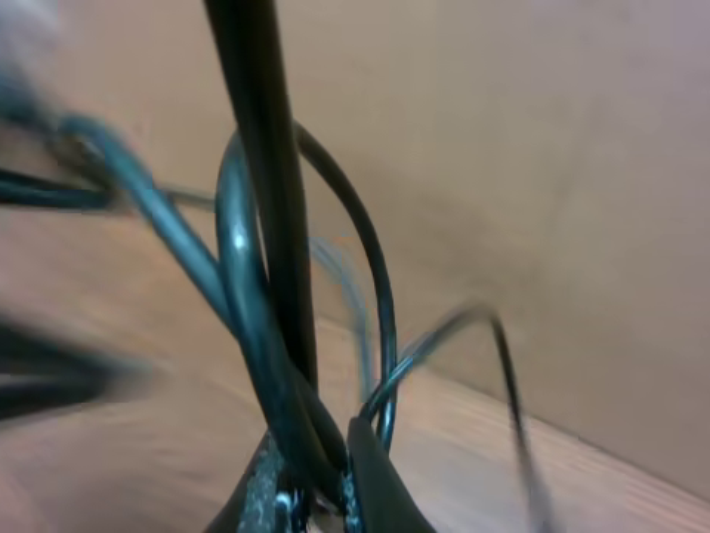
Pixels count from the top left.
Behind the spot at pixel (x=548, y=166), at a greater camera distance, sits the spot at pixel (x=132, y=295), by 0.31 meters.
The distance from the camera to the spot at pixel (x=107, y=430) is 0.54 meters.
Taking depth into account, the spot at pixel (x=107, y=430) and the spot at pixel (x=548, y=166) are 0.54 meters apart.
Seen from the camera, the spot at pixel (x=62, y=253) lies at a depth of 0.76 meters.
